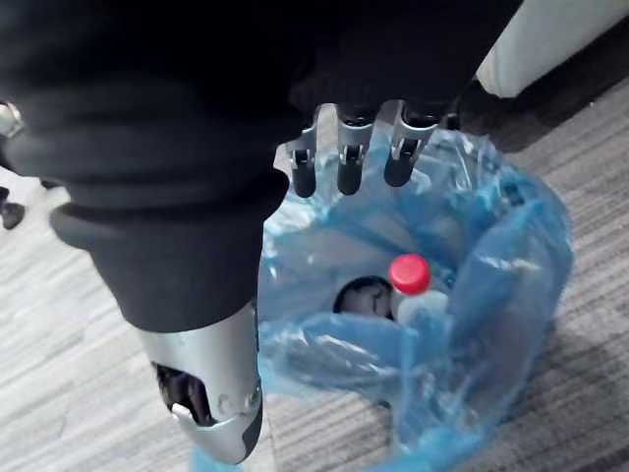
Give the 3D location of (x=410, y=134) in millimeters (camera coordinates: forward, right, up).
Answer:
(132, 46, 50)

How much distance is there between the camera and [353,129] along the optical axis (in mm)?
146

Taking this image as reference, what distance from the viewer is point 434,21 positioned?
2.03 inches

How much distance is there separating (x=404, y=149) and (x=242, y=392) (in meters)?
0.135

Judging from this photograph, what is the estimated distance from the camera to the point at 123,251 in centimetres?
7.7

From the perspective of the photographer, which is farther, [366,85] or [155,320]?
[155,320]

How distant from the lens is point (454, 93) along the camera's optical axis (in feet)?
0.241

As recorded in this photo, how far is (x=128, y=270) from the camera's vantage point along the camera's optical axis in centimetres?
8.4

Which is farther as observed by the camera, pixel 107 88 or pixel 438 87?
pixel 438 87

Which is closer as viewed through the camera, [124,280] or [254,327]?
[124,280]

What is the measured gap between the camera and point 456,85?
0.070m

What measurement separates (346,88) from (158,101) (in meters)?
0.038

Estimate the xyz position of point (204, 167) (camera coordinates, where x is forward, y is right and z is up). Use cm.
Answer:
(4.8, -1.7, 1.3)

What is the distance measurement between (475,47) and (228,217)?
0.062 meters

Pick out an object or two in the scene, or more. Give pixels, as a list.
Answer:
- red cap [411,275]

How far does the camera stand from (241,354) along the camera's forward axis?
0.118 m

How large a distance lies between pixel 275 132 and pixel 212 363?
0.092 metres

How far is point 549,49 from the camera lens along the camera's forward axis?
391mm
